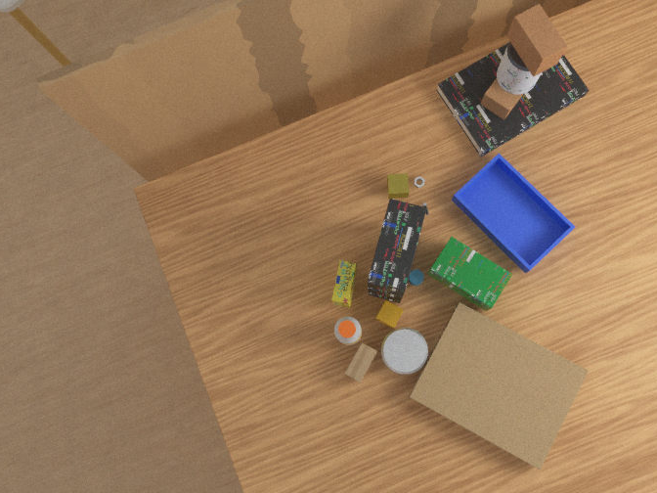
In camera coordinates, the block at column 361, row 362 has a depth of 4.2 feet.
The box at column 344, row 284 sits 4.1 feet from the camera.
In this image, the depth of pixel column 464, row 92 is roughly 4.4 feet.
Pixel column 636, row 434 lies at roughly 4.1 feet from the camera.
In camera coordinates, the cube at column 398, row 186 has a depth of 4.3 feet.
